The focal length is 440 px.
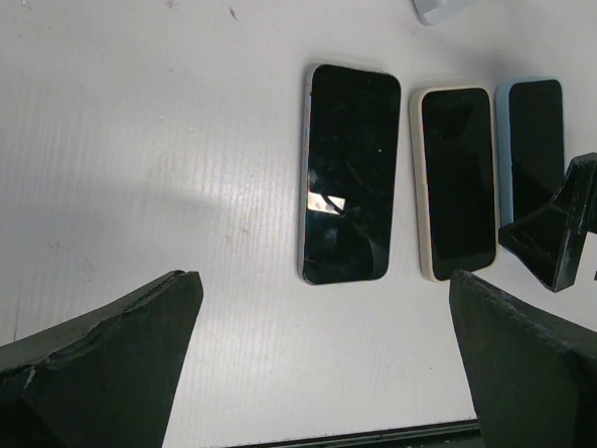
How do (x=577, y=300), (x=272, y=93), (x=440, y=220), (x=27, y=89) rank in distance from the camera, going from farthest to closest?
(x=577, y=300) → (x=440, y=220) → (x=272, y=93) → (x=27, y=89)

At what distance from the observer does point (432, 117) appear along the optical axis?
1.030ft

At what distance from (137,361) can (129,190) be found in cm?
15.8

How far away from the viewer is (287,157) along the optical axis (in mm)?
282

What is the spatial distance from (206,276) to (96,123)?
0.10m

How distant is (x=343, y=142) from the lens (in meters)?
0.29

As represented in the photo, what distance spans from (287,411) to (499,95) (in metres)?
0.29

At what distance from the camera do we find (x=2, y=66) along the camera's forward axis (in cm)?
21.5

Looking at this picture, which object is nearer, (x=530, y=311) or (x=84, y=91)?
(x=530, y=311)

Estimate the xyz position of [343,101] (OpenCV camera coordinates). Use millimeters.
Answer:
(30, -80, 286)

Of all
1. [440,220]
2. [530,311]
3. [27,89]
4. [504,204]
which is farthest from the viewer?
[504,204]

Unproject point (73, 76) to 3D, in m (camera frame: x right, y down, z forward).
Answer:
(-0.114, -0.075, 0.228)

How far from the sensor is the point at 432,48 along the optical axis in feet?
1.05

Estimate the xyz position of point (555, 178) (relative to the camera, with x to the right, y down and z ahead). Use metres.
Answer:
(0.231, -0.041, 0.378)

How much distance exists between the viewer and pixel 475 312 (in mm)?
120

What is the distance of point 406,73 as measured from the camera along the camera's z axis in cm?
31.3

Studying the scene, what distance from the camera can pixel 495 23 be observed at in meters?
0.34

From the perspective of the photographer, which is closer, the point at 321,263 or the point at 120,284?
the point at 120,284

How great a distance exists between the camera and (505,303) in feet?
0.34

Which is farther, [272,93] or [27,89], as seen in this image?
[272,93]

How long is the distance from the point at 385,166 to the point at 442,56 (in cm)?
10.1

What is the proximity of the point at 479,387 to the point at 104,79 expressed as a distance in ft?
0.74

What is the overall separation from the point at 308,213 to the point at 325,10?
132 millimetres
